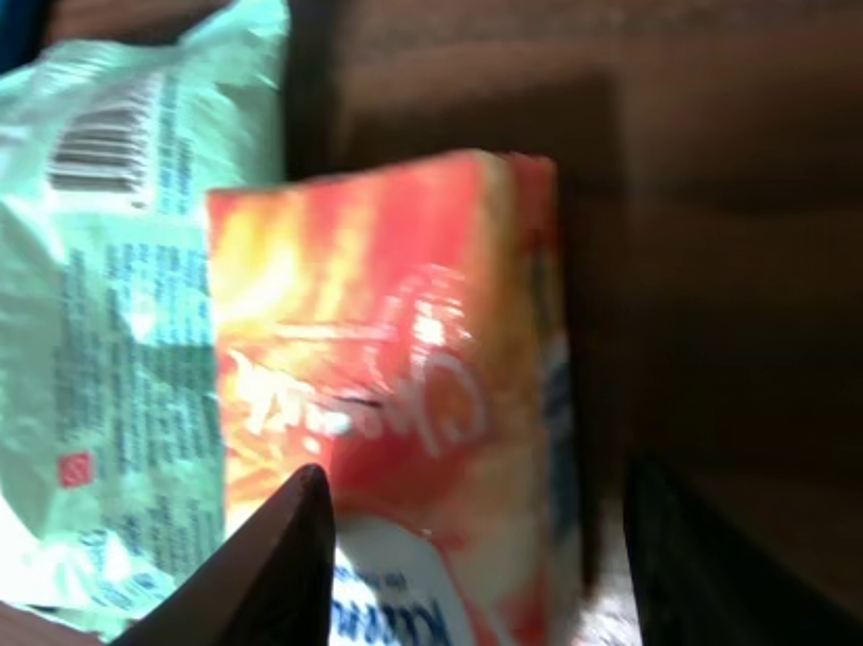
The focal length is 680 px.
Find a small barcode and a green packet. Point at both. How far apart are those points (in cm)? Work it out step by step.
Small barcode: at (101, 157), depth: about 10.6 cm
Green packet: at (59, 342), depth: about 10.7 cm
Difference across the image: about 3.0 cm
Depth difference = 10.7 - 10.6 = 0.1 cm
Total distance = sqrt(difference across the image^2 + depth difference^2) = sqrt(3.0^2 + 0.1^2) = 3.0 cm
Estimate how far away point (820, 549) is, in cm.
9.0
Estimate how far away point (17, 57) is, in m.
0.170
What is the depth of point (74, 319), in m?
0.108
